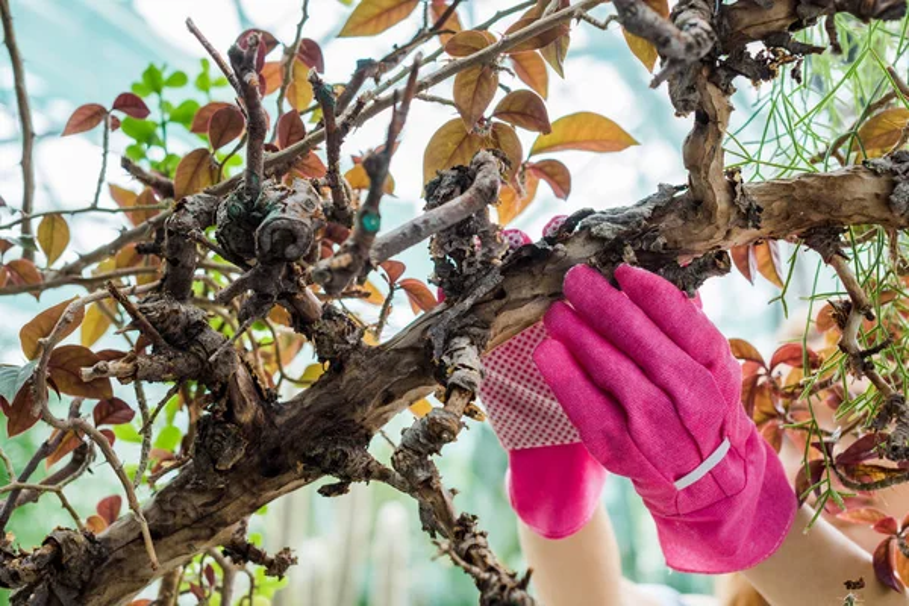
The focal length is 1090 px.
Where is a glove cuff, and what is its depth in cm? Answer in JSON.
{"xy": [734, 521], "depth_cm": 78.7}
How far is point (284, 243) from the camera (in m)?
0.611
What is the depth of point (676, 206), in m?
0.733
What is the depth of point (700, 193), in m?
0.717
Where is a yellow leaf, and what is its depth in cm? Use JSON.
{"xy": [584, 135], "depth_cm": 86.5}
